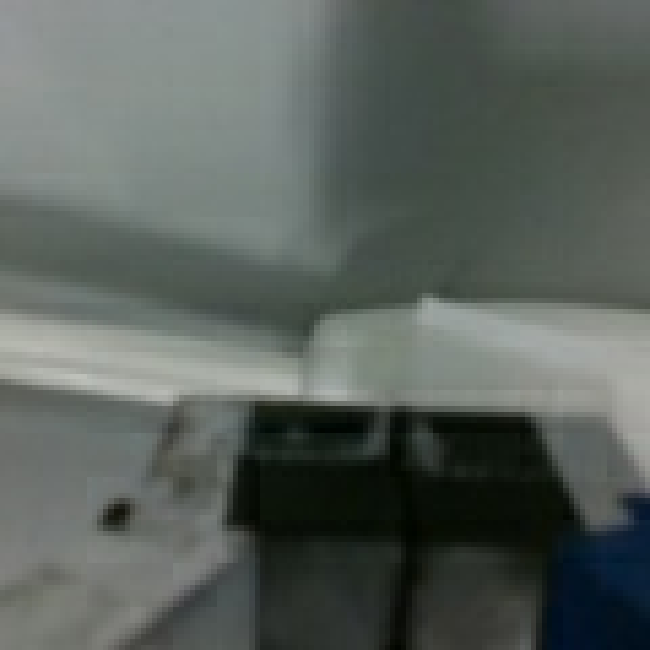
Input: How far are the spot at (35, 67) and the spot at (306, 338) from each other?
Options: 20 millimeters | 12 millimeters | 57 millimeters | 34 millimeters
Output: 34 millimeters
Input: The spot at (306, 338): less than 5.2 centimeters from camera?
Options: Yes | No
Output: No
